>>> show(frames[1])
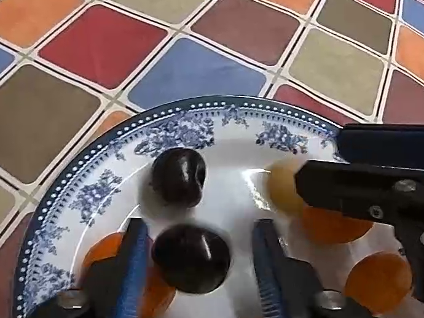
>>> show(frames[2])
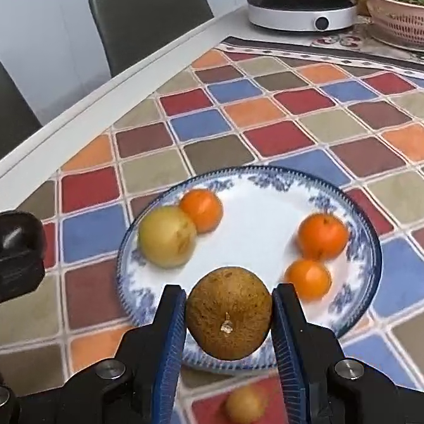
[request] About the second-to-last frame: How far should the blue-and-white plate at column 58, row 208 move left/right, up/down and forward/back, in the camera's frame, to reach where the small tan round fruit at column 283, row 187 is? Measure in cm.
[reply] 11.0 cm to the right, 0.8 cm up, 2.4 cm forward
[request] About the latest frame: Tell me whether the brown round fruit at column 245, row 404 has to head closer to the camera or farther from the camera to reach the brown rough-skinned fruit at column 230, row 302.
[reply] closer
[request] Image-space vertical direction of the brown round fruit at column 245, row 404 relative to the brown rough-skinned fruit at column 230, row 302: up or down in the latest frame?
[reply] down
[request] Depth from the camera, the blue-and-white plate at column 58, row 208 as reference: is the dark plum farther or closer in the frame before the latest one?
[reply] closer
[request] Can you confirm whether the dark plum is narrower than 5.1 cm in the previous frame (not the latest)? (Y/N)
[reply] Y
